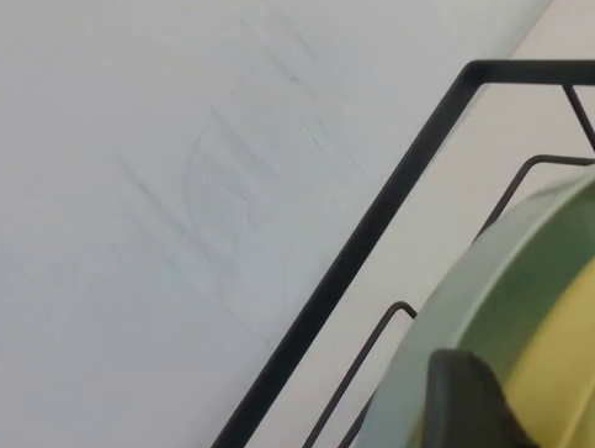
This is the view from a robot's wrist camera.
### For this image, determine the depth of the point at (117, 24). Reply in plain English.
The point at (117, 24) sits about 0.368 meters away.

### Please tell me the depth of the point at (267, 174) as seen from the camera. Reply in plain English.
Estimated at 0.414 meters.

### What's the depth to the point at (190, 237)? Reply in plain English.
Looks like 0.400 meters.

### What distance is the point at (136, 73) from the camera at? Reply in plain English.
Maybe 0.376 meters.

### Give me the range from the camera to the point at (203, 103). Reply in plain English.
0.393 meters, roughly.

### From the viewpoint of this shot, is the point at (19, 52) under 0.7 meters away? Answer yes or no.
yes

### What distance is the point at (170, 117) from the camera at? Reply in plain English.
The camera is 0.386 meters from the point at (170, 117).

